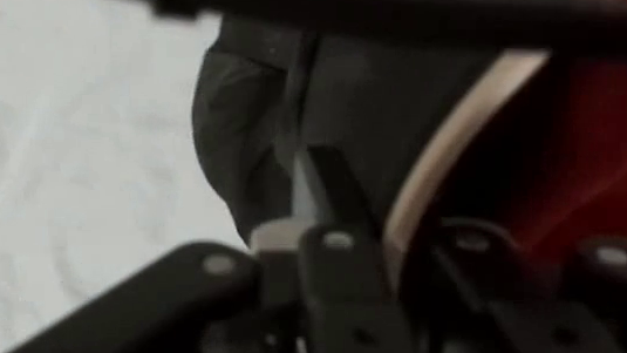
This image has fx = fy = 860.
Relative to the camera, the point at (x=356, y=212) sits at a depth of 14.3 cm.
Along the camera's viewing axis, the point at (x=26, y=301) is 44.3 cm out.
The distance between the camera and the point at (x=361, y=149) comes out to 15.5 cm.
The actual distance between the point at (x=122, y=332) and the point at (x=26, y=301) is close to 36.5 cm.
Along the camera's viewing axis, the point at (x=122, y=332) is 10.4 cm out.
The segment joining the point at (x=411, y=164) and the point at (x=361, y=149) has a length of 1.6 cm.
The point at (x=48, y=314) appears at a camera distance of 44.1 cm.
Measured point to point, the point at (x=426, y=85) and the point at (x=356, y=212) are 2.4 cm apart.
